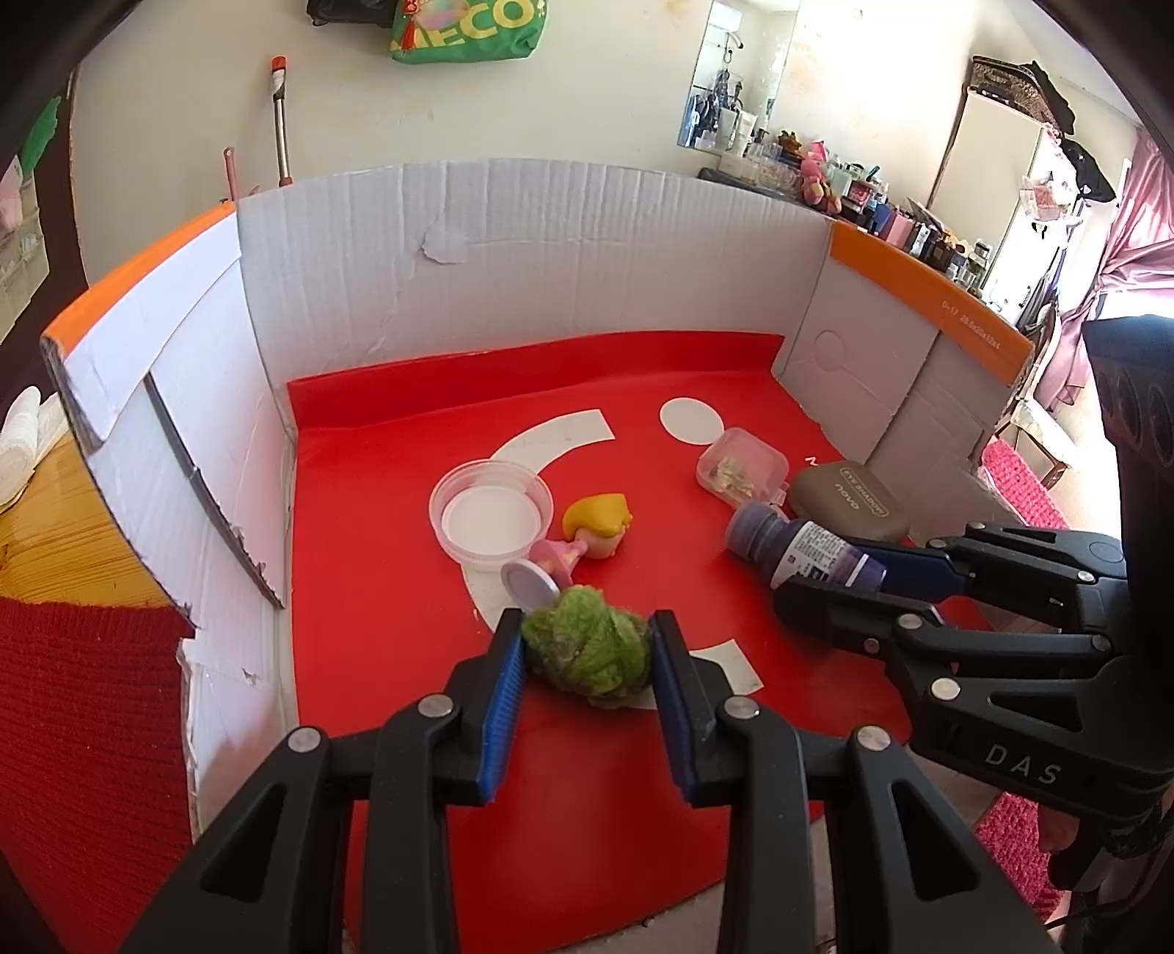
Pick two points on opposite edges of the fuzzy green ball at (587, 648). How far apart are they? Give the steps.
Physical span ≈ 2.5 cm
Endpoints: (563, 691), (613, 606)
Span in pixels = √((613 - 563)² + (691 - 606)²) = 99 px
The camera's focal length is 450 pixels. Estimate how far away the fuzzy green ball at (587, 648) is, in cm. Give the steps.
Distance from the camera = focal length × physical span / span in pixels = 450 × 2.5 / 99 = 11.4 cm
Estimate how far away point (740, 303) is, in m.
0.207
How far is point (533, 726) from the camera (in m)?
0.111
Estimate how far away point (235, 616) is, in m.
0.091
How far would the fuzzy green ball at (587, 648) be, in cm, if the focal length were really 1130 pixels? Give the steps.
Distance from the camera = focal length × physical span / span in pixels = 1130 × 2.5 / 99 = 28.5 cm
